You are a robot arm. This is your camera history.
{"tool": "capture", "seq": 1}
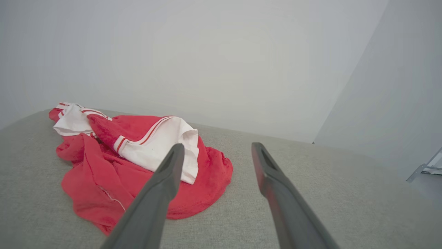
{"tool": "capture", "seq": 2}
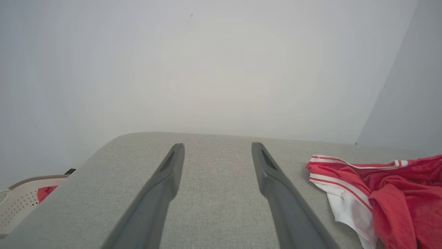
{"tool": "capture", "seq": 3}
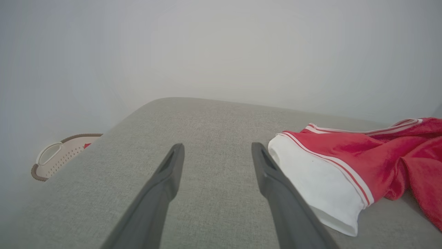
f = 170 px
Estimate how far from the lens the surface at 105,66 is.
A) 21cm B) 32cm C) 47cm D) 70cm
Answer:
D) 70cm
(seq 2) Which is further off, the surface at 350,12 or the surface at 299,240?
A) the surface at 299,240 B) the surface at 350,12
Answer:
B) the surface at 350,12
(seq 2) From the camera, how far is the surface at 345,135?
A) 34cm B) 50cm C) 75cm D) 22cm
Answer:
C) 75cm
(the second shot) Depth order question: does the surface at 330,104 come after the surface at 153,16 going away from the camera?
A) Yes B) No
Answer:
A) Yes
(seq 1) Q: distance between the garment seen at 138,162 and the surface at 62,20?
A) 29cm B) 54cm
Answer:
B) 54cm
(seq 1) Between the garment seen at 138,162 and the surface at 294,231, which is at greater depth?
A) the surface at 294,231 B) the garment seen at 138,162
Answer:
B) the garment seen at 138,162
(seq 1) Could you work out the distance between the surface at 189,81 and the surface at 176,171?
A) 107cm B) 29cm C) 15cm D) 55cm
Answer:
D) 55cm
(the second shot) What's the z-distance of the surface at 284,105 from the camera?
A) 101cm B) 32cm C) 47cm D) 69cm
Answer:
D) 69cm
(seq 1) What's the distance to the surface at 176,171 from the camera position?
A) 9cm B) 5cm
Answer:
A) 9cm
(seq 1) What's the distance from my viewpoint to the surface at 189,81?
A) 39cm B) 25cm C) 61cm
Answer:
C) 61cm
